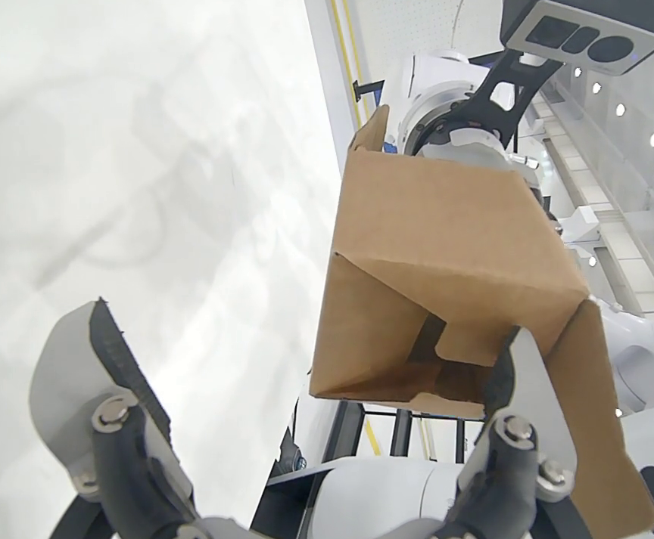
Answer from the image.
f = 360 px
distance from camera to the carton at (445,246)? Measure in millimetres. It's about 117 millimetres away.
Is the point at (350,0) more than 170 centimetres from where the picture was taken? yes
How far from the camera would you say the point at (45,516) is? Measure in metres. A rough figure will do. Looks like 0.17 metres.
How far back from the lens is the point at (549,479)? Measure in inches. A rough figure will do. Roughly 3 inches.
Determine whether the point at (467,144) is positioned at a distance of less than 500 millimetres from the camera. yes
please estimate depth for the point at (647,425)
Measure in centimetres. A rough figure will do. Around 37 centimetres.
